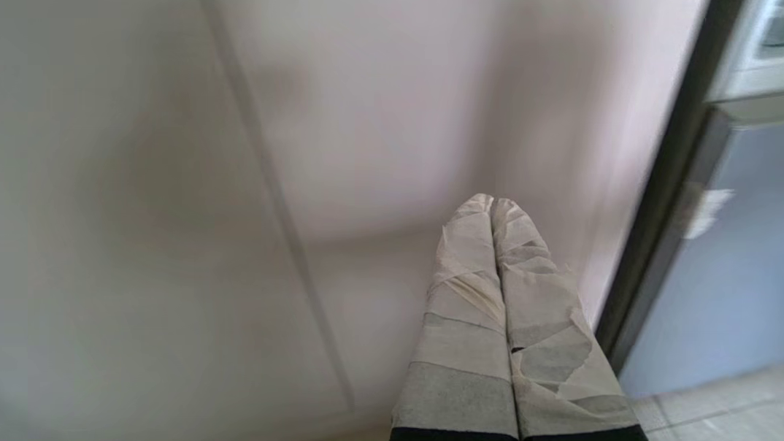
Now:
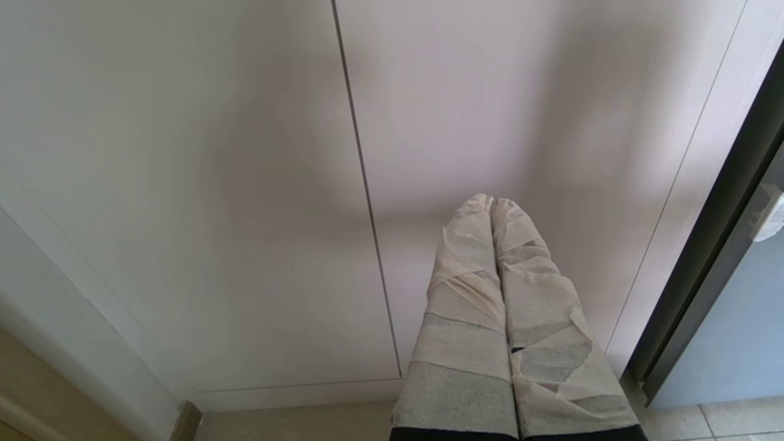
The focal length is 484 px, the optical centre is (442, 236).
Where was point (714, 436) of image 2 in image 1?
[670, 425]
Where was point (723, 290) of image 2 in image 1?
[663, 288]
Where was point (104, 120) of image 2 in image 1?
out of view
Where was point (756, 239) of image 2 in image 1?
[688, 237]
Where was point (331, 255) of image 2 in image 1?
[259, 300]
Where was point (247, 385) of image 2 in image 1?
out of view
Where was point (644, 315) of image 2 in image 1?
[592, 318]
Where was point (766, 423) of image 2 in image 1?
[717, 405]
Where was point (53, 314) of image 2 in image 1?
out of view
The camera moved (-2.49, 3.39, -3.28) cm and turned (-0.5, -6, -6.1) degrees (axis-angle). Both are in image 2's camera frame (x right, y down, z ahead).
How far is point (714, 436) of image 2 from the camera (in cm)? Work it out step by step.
Same point in image 1: (670, 425)
Lens distortion: small
With the camera's turn undone = (670, 425) rotated by (0.5, 6, 6.1) degrees = (711, 458)
Shift in y = 458 − 436 = 22 px
Pixels from centre = 458 − 236 = 222 px
Depth = (focal length × move down − pixels from centre × move ahead) / shift = (484 × 3.39 − 222 × (-3.28)) / 22 = (1640.76 − (-728.16)) / 22 = 2368.92 / 22 = 107.7 cm
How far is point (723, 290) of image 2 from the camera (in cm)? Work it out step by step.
Same point in image 1: (663, 288)
Lens distortion: small
With the camera's turn undone = (663, 288) rotated by (0.5, 6, 6.1) degrees = (720, 314)
Shift in y = 314 − 290 = 24 px
Pixels from centre = 314 − 236 = 78 px
Depth = (focal length × move down − pixels from centre × move ahead) / shift = (484 × 3.39 − 78 × (-3.28)) / 24 = (1640.76 − (-255.84)) / 24 = 1896.6 / 24 = 79.0 cm
